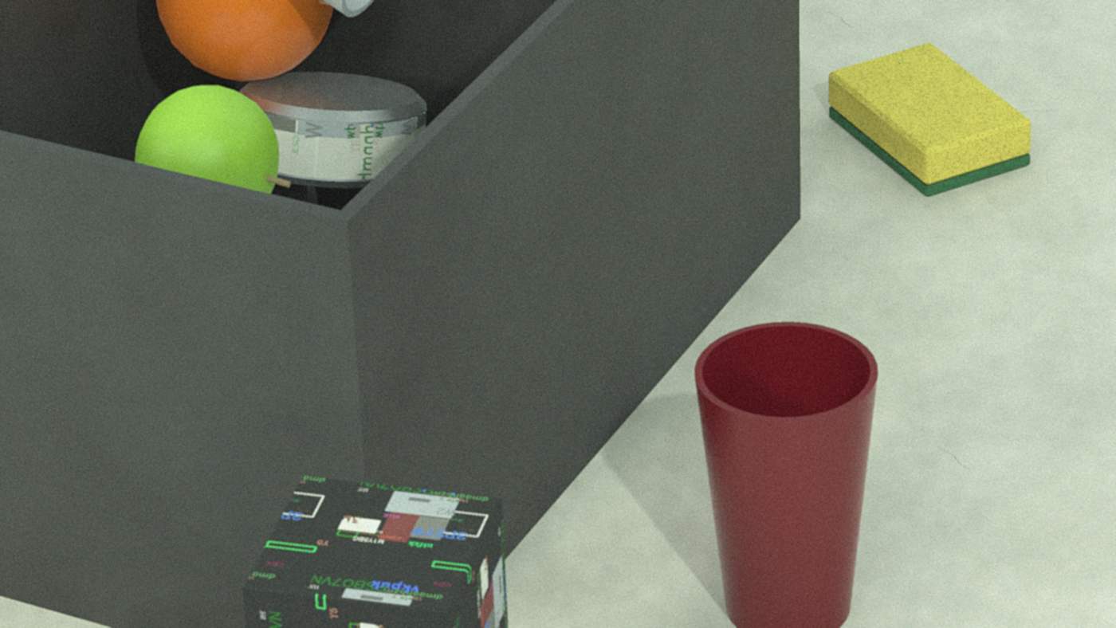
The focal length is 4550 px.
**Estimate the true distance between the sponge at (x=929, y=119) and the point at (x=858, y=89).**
0.04 m

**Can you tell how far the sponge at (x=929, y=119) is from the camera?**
2.10 m

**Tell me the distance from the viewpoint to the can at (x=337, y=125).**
2.00 m

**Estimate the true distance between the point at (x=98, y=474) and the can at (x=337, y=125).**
0.28 m

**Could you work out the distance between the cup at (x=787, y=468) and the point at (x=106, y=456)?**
0.27 m

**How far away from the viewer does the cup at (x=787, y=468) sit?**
1.74 m

